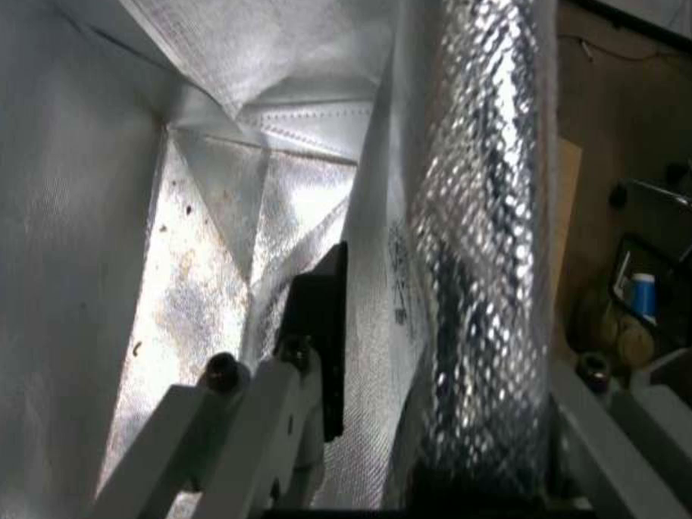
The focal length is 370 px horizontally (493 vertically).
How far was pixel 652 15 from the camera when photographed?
79.59 inches

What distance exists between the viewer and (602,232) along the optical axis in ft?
4.865

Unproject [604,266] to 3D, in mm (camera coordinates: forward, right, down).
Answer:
(1405, 1009, 20)

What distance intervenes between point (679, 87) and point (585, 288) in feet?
4.334

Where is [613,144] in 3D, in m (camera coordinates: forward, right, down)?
(1.701, 1.267, -0.410)

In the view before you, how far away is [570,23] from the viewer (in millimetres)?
2049

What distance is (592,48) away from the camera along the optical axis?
6.508 feet

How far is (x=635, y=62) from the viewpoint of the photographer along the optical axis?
77.99 inches

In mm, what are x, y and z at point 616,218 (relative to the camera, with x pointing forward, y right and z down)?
(1517, 1142, -130)

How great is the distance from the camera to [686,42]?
6.579 feet

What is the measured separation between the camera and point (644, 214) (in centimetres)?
154.0

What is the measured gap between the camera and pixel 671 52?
80.07 inches

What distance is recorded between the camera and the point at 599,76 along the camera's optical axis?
1.903 metres
